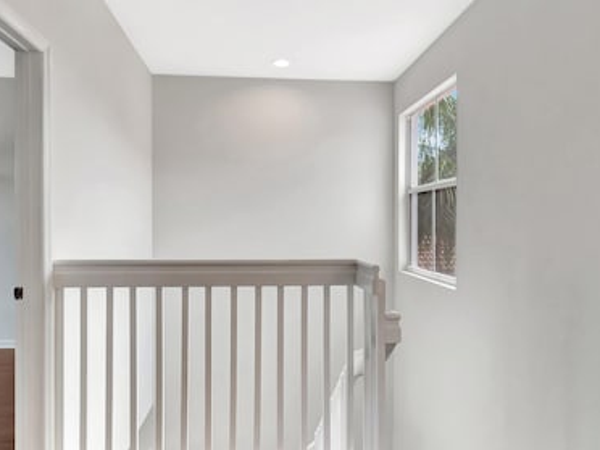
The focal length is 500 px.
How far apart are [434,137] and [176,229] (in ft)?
7.87

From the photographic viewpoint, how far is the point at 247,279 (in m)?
2.17

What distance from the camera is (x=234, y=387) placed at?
2.17m

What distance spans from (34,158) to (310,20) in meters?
1.95

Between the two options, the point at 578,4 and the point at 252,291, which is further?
the point at 252,291

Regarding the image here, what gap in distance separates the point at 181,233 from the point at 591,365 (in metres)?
3.52

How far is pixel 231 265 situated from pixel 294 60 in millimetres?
2446

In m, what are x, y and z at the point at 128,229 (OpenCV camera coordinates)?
(-1.23, 0.04, 3.65)

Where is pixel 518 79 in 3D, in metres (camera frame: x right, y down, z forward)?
(1.08, -0.71, 2.44)

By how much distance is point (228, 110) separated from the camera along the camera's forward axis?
4613mm

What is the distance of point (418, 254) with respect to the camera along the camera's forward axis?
4.29 meters

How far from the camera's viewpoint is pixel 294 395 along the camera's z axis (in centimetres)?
466

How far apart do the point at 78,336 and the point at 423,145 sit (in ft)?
9.78

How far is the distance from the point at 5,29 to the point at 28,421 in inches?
58.9

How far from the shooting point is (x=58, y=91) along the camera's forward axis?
228 cm

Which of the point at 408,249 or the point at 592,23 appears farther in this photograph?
the point at 408,249

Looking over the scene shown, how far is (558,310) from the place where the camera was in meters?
2.09

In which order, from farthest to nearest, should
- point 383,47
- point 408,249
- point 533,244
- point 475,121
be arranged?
point 408,249, point 383,47, point 475,121, point 533,244

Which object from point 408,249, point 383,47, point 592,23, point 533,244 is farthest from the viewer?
point 408,249

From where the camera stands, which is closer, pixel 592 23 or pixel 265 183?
pixel 592 23

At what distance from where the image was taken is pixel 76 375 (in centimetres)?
252

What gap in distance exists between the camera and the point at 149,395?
383cm

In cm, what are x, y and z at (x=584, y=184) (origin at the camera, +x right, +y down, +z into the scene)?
(112, -16, 194)
